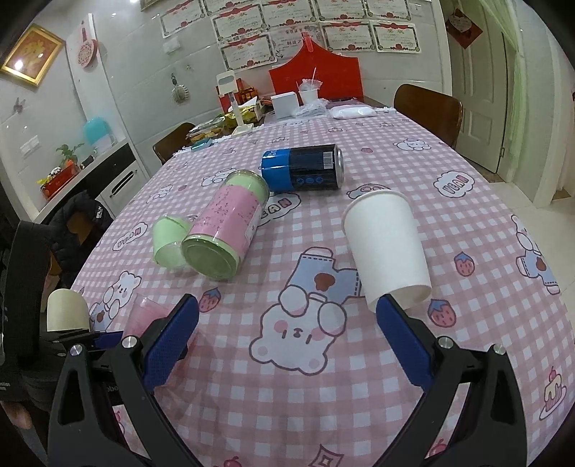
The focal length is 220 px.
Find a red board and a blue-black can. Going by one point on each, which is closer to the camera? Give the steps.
Red board: pixel (338, 72), depth ≈ 78.2 cm
Blue-black can: pixel (310, 167), depth ≈ 28.8 cm
Comparison: 28.8 < 78.2
Closer: blue-black can
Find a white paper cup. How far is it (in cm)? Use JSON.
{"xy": [380, 229], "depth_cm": 16.0}
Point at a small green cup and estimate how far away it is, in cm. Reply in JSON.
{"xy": [168, 231], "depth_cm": 24.6}
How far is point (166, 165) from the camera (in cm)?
66.8
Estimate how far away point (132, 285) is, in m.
0.27
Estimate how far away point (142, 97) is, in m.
0.99
